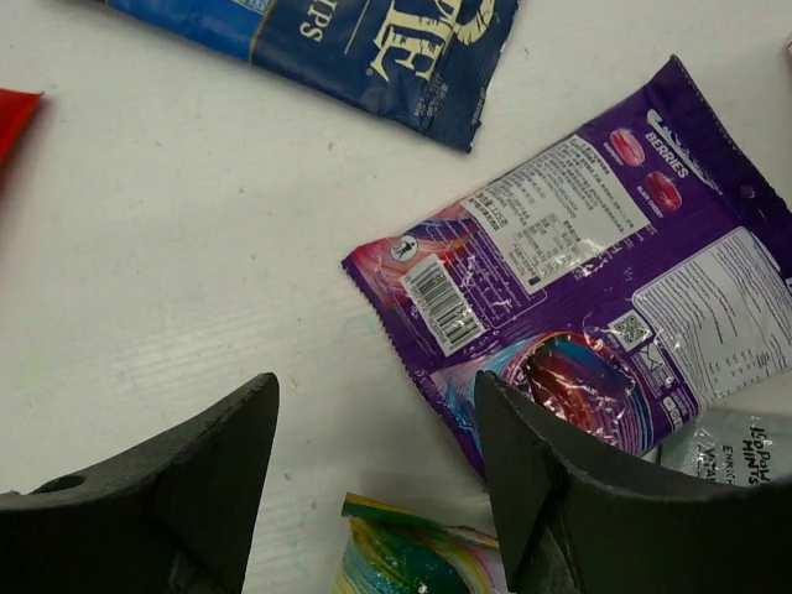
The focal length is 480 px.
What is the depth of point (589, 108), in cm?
22.0
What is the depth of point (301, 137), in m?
0.216
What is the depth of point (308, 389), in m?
0.200
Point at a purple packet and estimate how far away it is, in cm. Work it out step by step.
Position in the image: (594, 285)
Edge pixels: (521, 164), (680, 427)
Apparent span = √((680 - 521)² + (427 - 164)²) = 307 px
Physical span ≈ 11.8 cm
Depth = focal length · physical span / apparent span = 480 · 11.8 / 307 = 18.4 cm
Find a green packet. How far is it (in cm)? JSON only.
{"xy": [415, 557], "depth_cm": 17.1}
